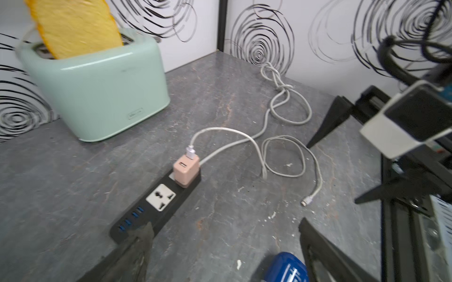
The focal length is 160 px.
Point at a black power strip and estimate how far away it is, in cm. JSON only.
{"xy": [142, 213], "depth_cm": 24.2}
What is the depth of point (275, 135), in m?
0.427
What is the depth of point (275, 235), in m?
0.269
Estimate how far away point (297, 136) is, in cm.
43.1
